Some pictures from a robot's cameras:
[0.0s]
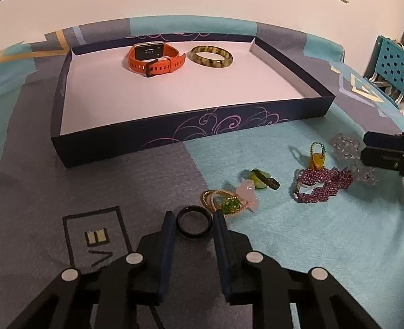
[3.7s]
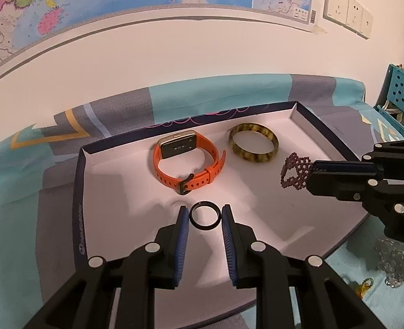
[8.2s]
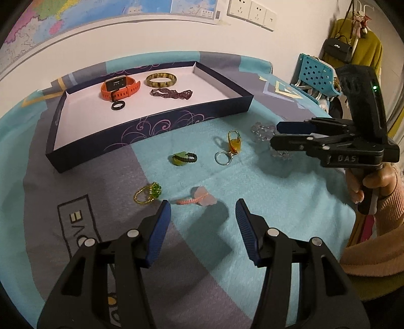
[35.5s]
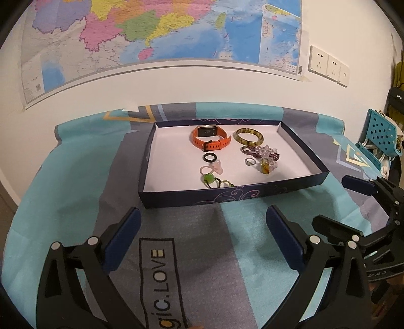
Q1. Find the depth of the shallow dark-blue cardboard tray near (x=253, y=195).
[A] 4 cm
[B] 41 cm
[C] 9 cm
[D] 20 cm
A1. D

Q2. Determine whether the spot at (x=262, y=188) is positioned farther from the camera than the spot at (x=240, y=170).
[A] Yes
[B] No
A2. B

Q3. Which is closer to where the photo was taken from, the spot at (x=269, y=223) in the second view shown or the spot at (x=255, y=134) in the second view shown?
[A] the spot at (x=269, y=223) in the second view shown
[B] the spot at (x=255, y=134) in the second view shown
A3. A

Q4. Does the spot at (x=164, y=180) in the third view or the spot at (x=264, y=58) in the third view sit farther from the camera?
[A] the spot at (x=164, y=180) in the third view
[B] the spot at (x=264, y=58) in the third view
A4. B

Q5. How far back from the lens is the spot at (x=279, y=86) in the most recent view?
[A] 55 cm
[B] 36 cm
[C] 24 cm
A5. B

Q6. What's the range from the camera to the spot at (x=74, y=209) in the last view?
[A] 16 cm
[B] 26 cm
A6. A

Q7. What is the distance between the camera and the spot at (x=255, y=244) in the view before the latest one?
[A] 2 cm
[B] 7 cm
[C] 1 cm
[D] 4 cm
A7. B

